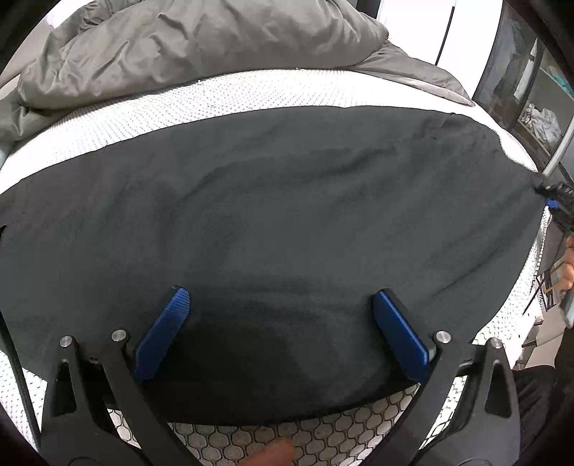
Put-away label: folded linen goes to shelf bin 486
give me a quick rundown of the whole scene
A dark grey cloth is spread over a white mattress with a honeycomb texture, and a lighter grey cover is bunched up at the far end. Black gripper jaws with blue pads reach in from the bottom. At the right edge, another blue-tipped gripper is at the corner of the cloth, with part of a hand next to it.

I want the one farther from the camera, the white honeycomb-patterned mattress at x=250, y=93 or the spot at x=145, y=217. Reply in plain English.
That's the white honeycomb-patterned mattress at x=250, y=93.

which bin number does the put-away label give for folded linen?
Bin 486

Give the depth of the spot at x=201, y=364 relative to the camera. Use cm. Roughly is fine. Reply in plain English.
Maybe 10 centimetres.

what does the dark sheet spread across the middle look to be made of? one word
Fabric

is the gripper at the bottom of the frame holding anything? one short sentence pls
No, its blue-padded jaws are open with nothing gripped between them, though they're right over the dark cloth.

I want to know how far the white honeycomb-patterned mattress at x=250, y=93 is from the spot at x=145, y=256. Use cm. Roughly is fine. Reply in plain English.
Just about 30 centimetres.

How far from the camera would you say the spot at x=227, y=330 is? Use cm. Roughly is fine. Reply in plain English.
The camera is 11 centimetres from the spot at x=227, y=330.

